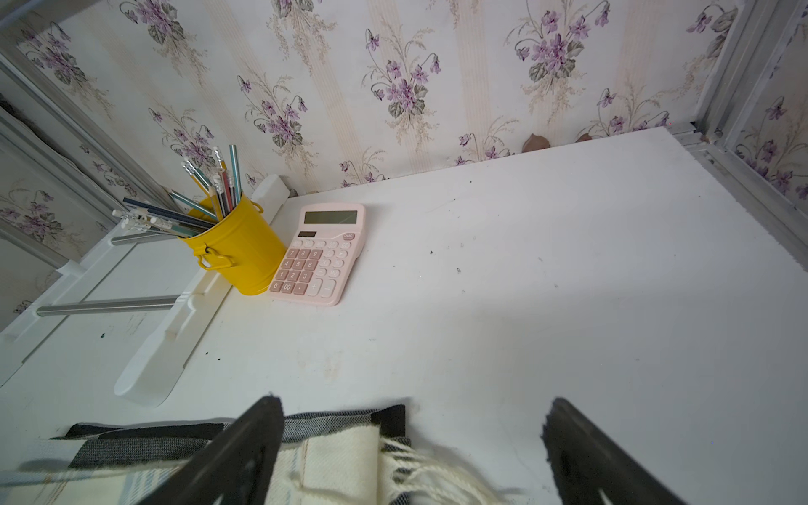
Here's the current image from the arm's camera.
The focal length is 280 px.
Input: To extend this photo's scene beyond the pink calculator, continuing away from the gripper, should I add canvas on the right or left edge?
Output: Left.
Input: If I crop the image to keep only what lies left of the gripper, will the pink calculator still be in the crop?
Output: Yes.
